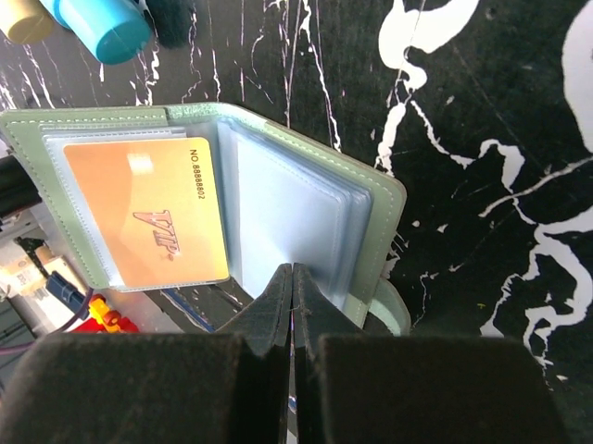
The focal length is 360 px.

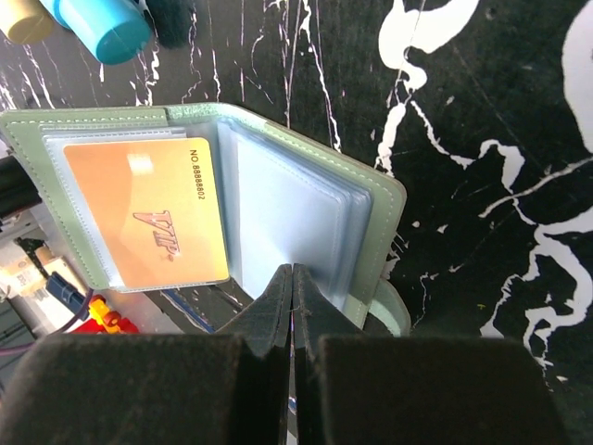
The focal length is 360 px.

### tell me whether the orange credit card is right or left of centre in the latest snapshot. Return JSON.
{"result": "left"}

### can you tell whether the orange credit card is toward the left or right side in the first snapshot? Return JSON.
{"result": "left"}

